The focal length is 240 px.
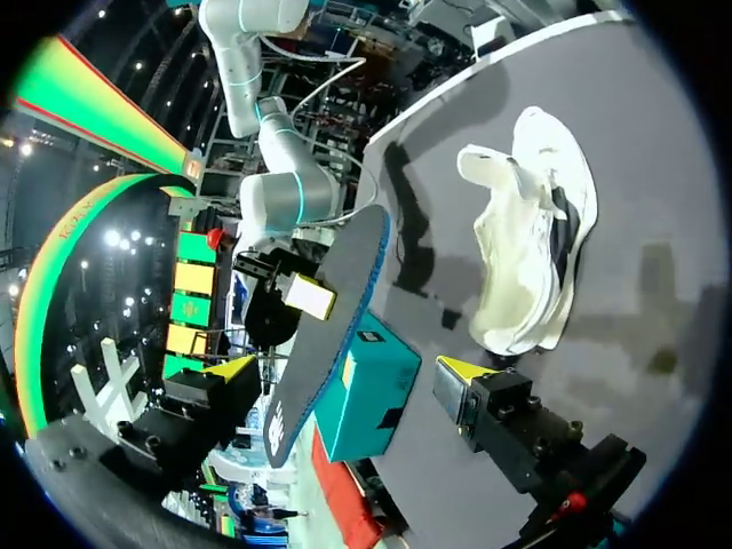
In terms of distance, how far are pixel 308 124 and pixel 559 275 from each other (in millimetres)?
2518

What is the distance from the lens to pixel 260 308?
252 mm

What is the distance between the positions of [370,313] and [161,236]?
683.0 cm

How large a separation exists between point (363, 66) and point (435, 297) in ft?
10.819

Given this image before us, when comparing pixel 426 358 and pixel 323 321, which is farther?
pixel 426 358

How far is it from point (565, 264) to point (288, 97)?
273.8 cm

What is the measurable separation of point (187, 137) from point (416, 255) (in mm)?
6626

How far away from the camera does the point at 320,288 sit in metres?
0.175

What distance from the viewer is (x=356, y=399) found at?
0.410 m

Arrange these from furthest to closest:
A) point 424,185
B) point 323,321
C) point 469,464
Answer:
point 424,185
point 469,464
point 323,321

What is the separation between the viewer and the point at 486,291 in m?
0.226

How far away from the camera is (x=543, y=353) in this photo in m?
0.218

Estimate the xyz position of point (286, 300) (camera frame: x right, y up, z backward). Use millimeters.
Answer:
(-58, -21, -188)

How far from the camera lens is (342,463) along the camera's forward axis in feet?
5.536

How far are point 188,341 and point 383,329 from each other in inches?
278.01

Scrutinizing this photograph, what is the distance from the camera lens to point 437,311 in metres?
0.427

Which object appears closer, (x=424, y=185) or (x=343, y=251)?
(x=343, y=251)

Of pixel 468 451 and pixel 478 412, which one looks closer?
pixel 478 412

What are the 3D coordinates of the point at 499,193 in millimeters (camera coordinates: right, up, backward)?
(143, 81, -207)

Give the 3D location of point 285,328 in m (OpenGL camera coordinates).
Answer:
(-0.085, -0.064, -0.267)

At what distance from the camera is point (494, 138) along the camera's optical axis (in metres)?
0.317

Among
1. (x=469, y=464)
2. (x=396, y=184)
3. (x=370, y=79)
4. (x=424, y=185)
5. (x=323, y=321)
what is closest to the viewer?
(x=323, y=321)

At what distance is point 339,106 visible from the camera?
226.5cm
